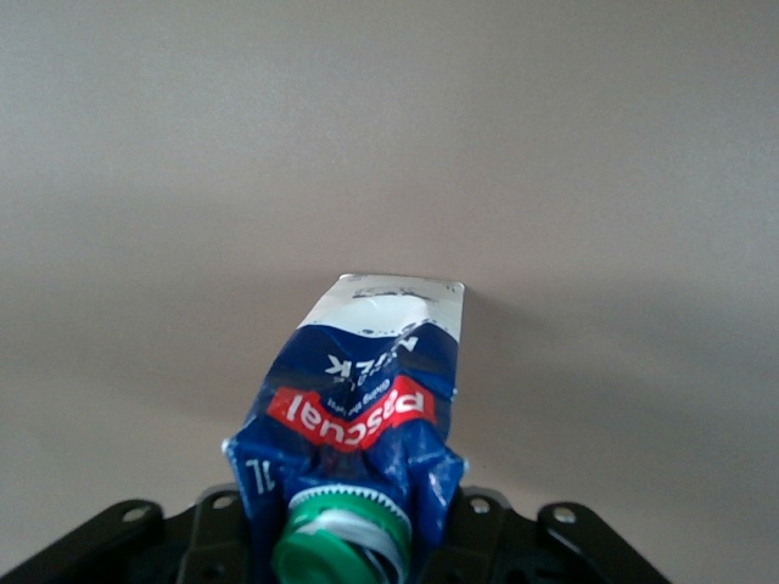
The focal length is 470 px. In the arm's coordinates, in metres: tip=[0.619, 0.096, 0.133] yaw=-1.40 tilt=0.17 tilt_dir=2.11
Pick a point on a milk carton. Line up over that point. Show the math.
Milk carton: pixel (365, 402)
Where the gripper would land: (407, 351)
Offset right in the picture: about 0.008 m, after correcting for the viewing angle (in raw pixels, the point is left of the landing spot)
Offset up in the picture: about 0.035 m, after correcting for the viewing angle (in raw pixels, the point is below the landing spot)
Picture right, in the arm's axes = (cos(yaw), sin(yaw)) = (cos(-1.40), sin(-1.40)) = (0.170, -0.985)
Picture up, in the arm's axes = (-sin(yaw), cos(yaw)) = (0.985, 0.170)
Move = offset right * picture right + offset up * picture up = 0.008 * (0.170, -0.985) + 0.035 * (0.985, 0.170) = (0.036, -0.002) m
Target = tip + move = (0.619, 0.096) + (0.036, -0.002) = (0.655, 0.094) m
Distance to move = sqrt(0.036^2 + (-0.002)^2) = 0.036 m
Lined up before the move (within 0.02 m)? 0.036 >= 0.02, so no
